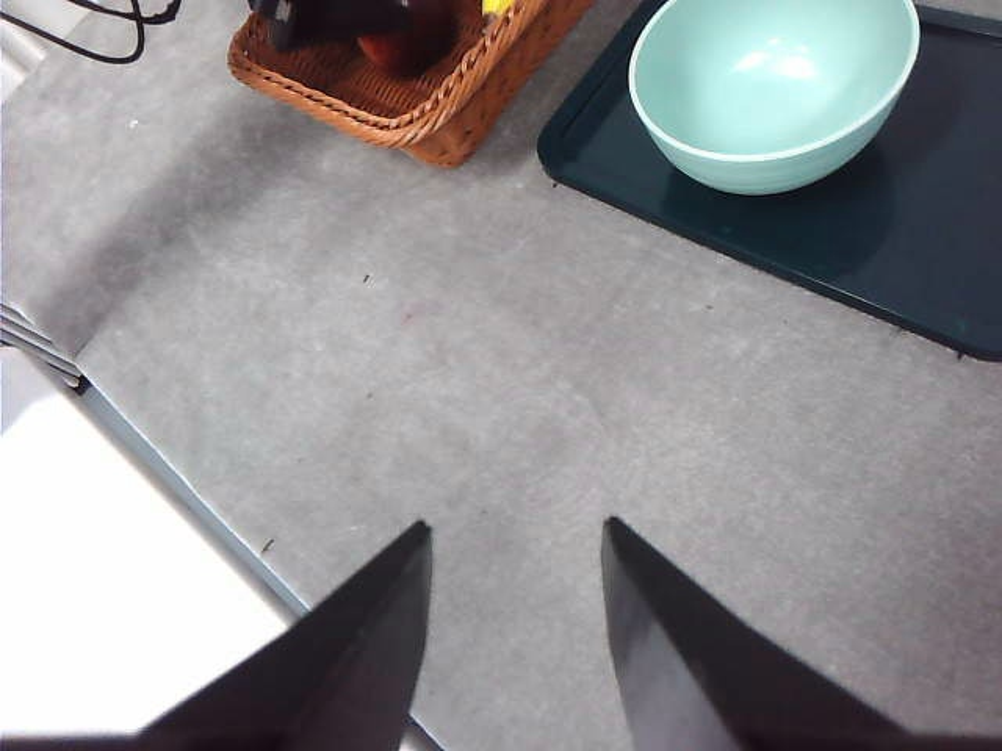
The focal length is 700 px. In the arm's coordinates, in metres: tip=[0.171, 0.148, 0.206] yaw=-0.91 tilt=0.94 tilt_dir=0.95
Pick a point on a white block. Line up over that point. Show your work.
White block: pixel (94, 595)
Spot straight below the gripper: (687, 669)
Gap right in the picture ≈ -0.308 m
Gap up in the picture ≈ 0.047 m
Picture right, in the arm's axes = (cos(yaw), sin(yaw)) = (cos(-0.91), sin(-0.91)) = (0.614, -0.790)
Picture up, in the arm's axes = (-sin(yaw), cos(yaw)) = (0.790, 0.614)
Move = gap right · picture right + gap up · picture up = -0.308 · (0.614, -0.790) + 0.047 · (0.790, 0.614) = (-0.152, 0.272) m
Target = tip + move = (0.171, 0.148) + (-0.152, 0.272) = (0.019, 0.420) m
Length of the move = √((-0.152)² + 0.272²) = 0.312 m
Lined up before moving (within 0.02 m)? 0.312 ≥ 0.02, so no
